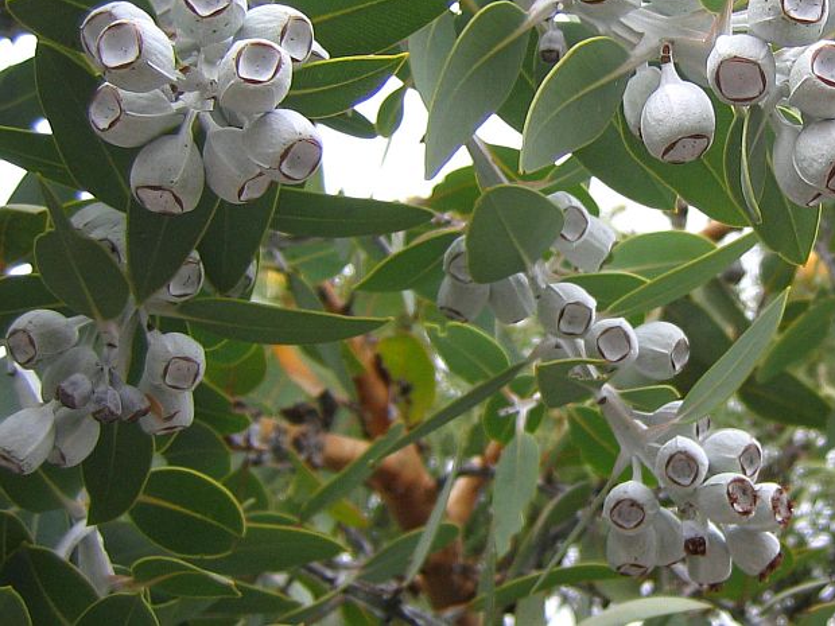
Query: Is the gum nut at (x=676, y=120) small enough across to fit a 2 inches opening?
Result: yes
